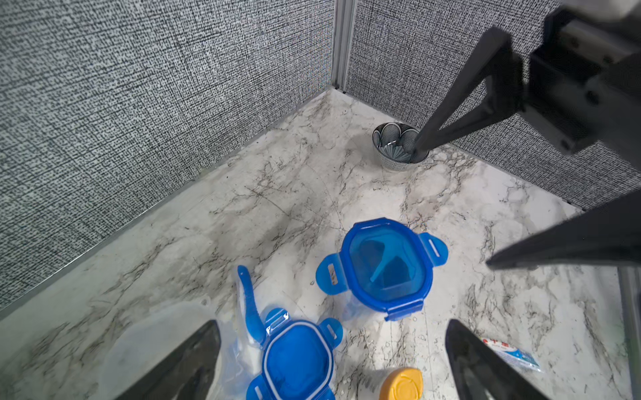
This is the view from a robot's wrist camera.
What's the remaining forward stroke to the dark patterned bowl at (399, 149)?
41.7 cm
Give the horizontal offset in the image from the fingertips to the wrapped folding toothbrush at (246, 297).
10.7 cm left
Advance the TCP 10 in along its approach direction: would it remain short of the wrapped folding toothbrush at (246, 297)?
no
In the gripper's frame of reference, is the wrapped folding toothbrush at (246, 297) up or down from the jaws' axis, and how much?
15.0 cm down
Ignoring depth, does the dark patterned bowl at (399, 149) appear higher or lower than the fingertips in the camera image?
higher
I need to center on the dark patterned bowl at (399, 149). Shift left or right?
right
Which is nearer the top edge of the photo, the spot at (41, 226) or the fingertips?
the spot at (41, 226)
